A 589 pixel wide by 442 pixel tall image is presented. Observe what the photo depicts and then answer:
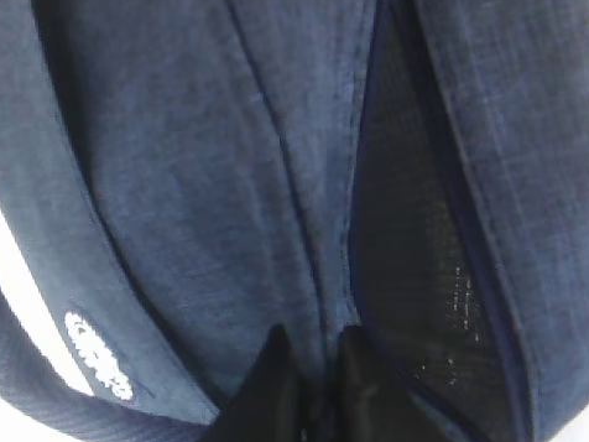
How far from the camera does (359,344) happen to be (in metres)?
0.106

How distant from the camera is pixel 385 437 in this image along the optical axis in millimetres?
80

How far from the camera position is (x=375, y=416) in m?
0.085

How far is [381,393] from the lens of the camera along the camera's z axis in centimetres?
9.1

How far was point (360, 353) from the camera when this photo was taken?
0.103m

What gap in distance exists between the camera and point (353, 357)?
0.332 ft

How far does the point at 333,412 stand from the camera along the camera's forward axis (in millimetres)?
99

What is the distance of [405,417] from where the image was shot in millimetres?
85
